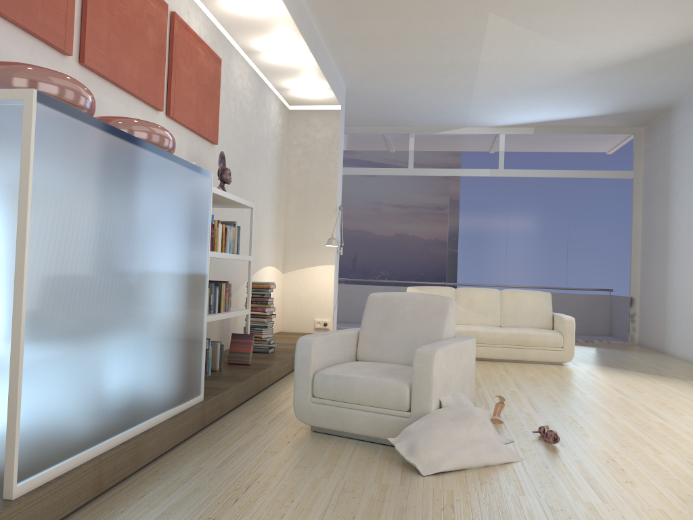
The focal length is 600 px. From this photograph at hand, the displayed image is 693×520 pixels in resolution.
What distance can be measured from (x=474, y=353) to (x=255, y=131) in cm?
390

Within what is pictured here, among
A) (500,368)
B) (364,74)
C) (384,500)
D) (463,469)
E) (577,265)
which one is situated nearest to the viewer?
(384,500)

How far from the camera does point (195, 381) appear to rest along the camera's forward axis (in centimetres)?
354

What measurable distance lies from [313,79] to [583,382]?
444 centimetres

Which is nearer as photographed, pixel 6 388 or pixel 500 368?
pixel 6 388

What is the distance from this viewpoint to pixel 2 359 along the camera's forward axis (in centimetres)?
204

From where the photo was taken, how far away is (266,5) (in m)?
5.13

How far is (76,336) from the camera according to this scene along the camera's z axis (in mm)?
2348

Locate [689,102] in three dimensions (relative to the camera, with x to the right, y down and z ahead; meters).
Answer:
(4.64, -2.13, 8.11)

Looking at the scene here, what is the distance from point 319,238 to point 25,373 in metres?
6.09

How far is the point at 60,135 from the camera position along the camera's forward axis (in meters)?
2.20

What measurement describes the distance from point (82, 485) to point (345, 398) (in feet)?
5.10

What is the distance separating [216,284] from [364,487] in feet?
7.64

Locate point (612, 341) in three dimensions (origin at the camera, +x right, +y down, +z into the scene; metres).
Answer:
(4.38, 1.35, 9.90)

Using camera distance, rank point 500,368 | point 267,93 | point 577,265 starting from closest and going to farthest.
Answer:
point 500,368 → point 267,93 → point 577,265

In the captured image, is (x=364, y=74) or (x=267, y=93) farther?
(x=364, y=74)

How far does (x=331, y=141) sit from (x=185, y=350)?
520cm

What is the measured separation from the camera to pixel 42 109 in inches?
82.6

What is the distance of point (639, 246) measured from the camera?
988 cm

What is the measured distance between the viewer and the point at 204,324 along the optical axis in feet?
11.9

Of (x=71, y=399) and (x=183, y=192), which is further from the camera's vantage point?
(x=183, y=192)

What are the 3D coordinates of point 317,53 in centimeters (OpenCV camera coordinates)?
(-32, -222, 644)

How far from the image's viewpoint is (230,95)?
589 centimetres
